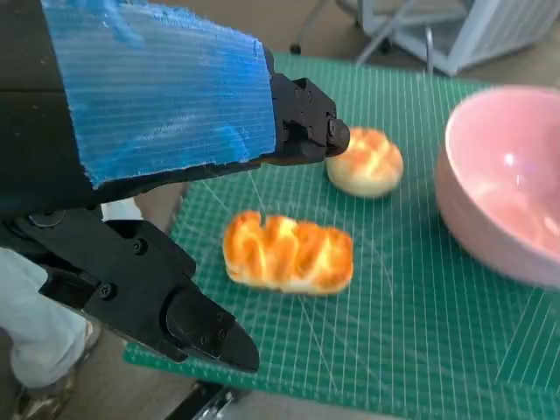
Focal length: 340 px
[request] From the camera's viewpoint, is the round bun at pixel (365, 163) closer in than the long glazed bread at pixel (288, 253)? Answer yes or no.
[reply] no
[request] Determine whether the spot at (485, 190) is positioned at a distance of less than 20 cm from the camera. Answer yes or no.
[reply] no
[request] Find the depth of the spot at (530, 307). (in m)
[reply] ~0.299 m
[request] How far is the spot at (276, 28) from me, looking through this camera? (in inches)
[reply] ~65.1 in
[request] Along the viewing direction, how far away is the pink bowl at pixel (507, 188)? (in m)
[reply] ~0.342 m
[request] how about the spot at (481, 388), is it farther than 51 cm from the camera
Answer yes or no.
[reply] no
